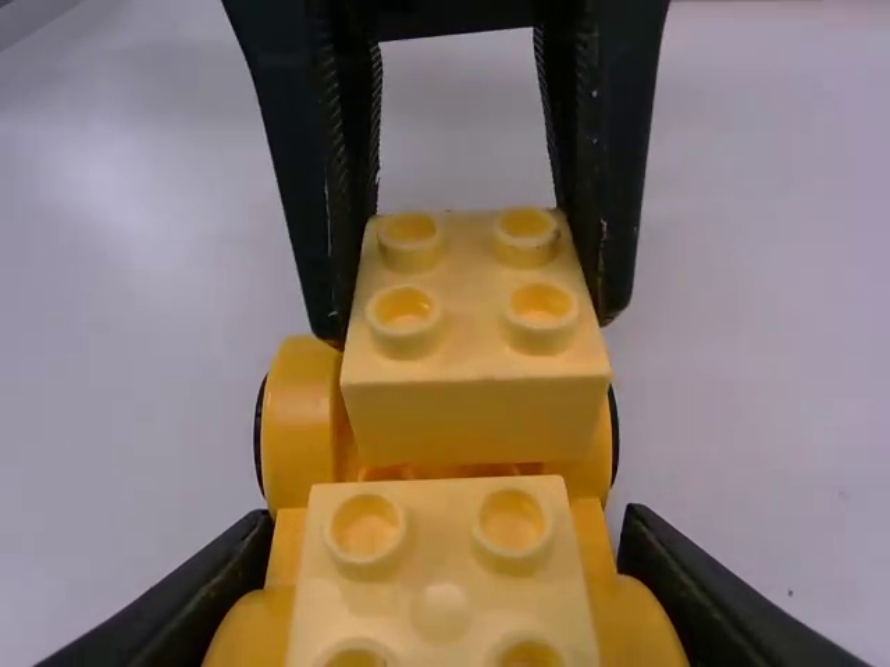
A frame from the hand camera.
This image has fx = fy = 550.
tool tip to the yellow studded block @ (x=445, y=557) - 39 mm
